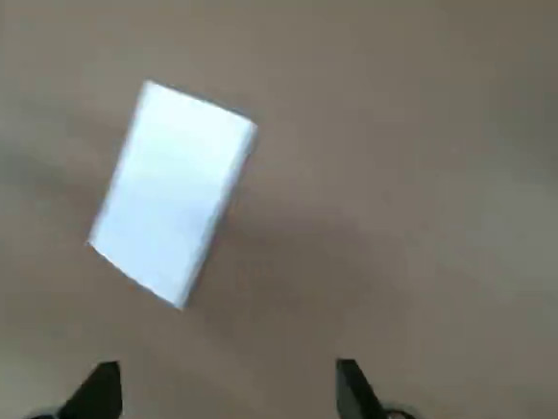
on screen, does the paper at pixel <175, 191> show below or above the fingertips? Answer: above
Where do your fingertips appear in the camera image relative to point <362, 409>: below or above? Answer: above
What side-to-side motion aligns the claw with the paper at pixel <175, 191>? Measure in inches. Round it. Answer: 3 inches left
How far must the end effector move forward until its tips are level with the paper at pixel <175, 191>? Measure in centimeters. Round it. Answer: 27 centimeters
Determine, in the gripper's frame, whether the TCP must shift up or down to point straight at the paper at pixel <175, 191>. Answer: up
